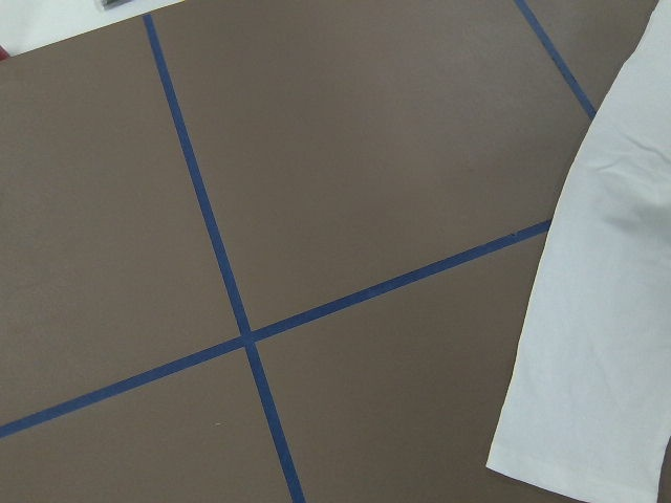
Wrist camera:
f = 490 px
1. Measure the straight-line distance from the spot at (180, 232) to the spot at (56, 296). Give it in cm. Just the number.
12.8
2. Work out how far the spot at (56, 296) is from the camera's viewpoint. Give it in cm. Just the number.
45.5
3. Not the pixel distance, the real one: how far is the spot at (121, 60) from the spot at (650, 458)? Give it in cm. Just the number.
63.9
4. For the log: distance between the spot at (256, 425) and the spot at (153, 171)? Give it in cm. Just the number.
27.0
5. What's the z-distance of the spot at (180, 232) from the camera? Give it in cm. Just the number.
47.1
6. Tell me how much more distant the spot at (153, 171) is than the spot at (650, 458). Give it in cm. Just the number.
9.9
